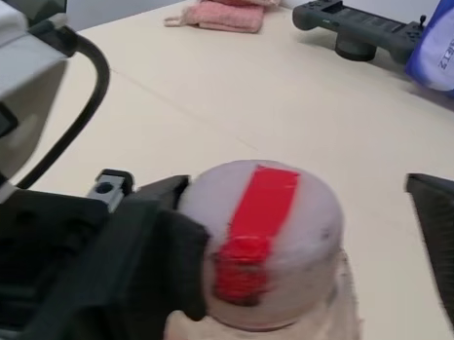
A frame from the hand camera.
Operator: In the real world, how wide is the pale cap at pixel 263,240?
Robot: 3.3 cm
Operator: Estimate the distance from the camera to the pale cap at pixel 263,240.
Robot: 8.3 cm
